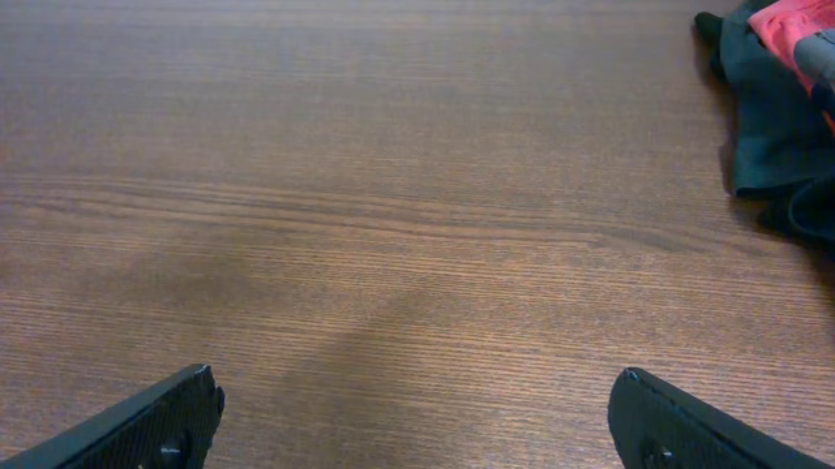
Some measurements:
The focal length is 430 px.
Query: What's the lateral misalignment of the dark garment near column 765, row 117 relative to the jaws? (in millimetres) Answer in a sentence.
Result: Laterally, the dark garment near column 765, row 117 lies away from the gripper tips by 260 millimetres right.
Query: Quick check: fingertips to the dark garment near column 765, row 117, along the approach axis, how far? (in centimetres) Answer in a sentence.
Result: For the fingertips to be even with the dark garment near column 765, row 117, the arm must advance 25.0 centimetres.
